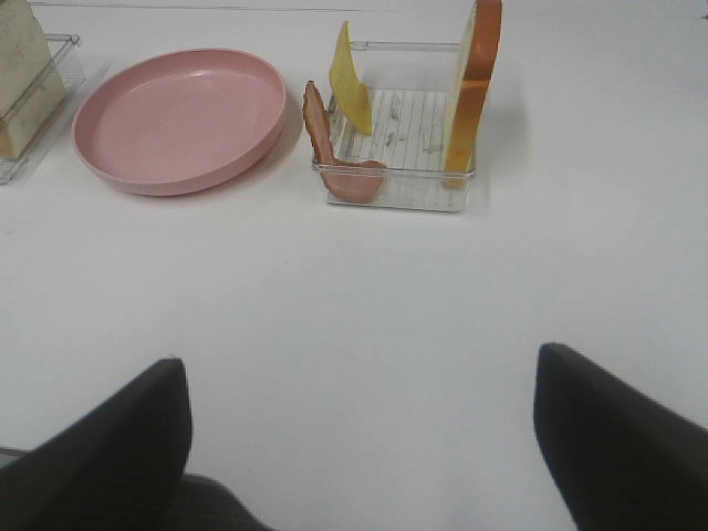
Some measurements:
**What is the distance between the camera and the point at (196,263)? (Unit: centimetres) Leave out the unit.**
45

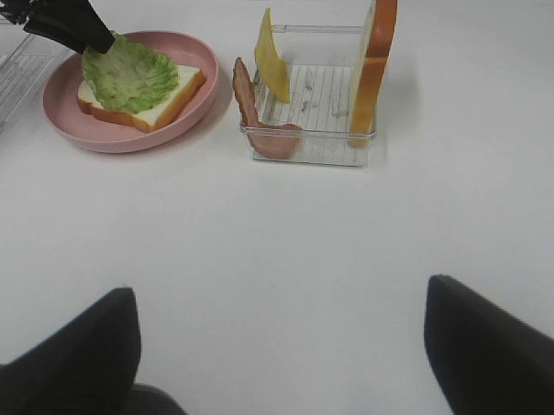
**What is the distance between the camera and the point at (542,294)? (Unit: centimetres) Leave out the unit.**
38

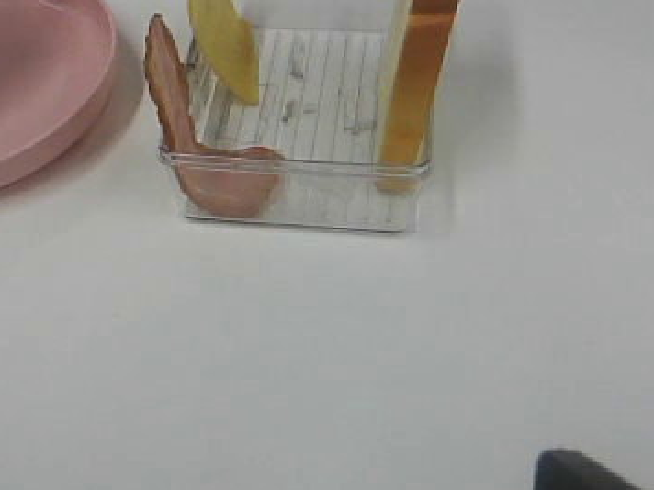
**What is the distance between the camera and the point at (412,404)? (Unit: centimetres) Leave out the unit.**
41

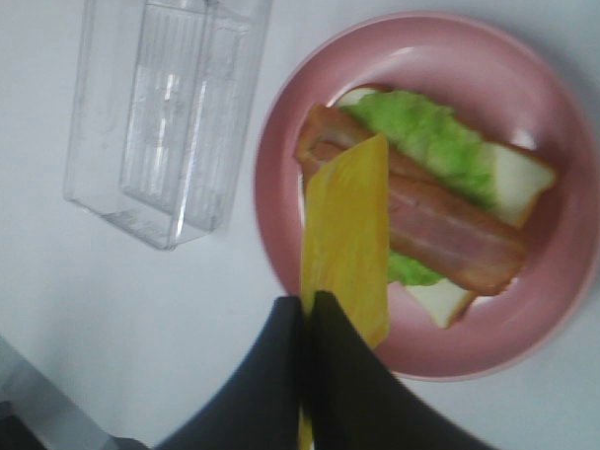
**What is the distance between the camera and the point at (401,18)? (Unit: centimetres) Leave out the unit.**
27

